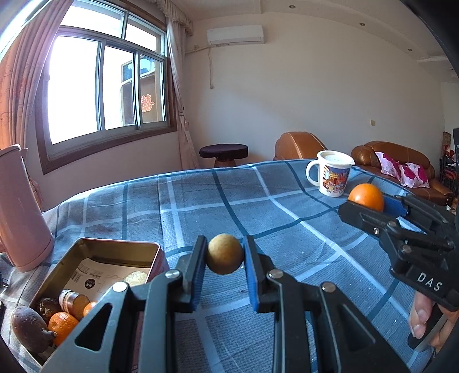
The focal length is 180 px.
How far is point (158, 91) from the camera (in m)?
1.850
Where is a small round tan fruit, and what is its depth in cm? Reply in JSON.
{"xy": [225, 253], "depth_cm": 10.2}
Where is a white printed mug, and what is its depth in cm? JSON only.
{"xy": [335, 165], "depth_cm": 33.7}
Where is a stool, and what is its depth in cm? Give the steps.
Location: (225, 153)
Edge pixels: (200, 156), (248, 154)
Apparent size = √((248 - 200)² + (156 - 154)²) = 48 px
Actual size ≈ 56.6 cm
Depth = focal length × actual size / apparent size = 180 × 56.6 / 48 = 212.2 cm
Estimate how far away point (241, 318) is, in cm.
14.5
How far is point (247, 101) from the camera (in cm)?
216.7
